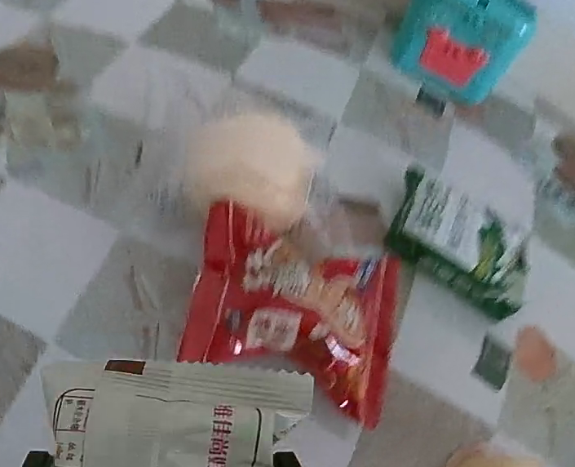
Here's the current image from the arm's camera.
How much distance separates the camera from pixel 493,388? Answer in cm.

Pixel 493,388 sits about 22.4cm away.

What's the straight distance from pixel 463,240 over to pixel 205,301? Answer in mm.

That's roughly 127mm.

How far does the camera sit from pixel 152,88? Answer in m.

About 0.267m from the camera.

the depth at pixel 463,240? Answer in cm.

Pixel 463,240 sits about 23.0cm away.

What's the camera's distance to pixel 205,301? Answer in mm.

Close to 181mm.

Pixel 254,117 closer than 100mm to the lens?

no

